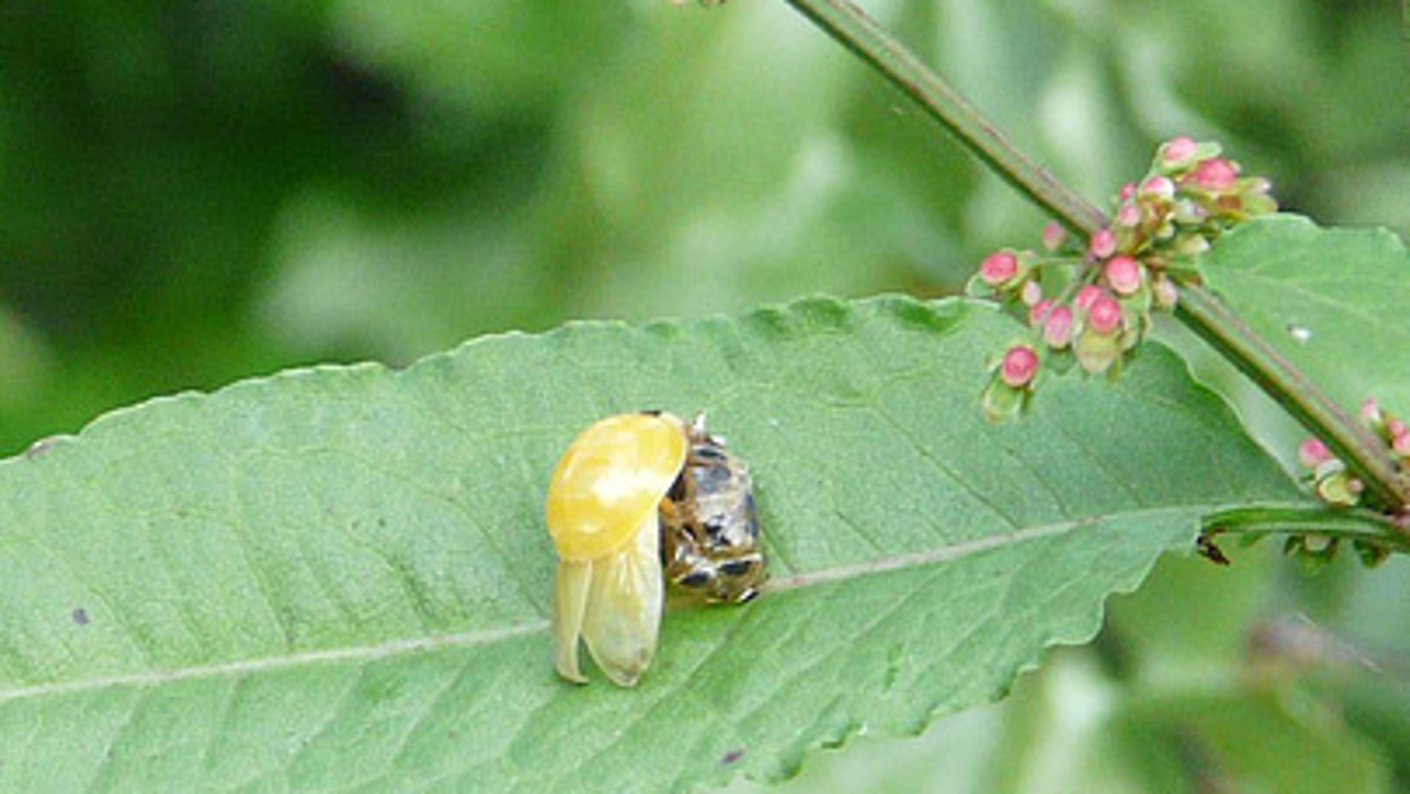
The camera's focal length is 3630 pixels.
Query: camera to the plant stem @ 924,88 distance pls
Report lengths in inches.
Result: 5.1 inches, roughly.
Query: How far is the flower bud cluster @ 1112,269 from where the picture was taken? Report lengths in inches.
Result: 5.2 inches from the camera.
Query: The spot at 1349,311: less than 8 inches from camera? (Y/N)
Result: Y
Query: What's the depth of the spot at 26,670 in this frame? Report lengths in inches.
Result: 5.4 inches, roughly.
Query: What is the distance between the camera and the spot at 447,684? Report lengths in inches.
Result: About 5.4 inches.
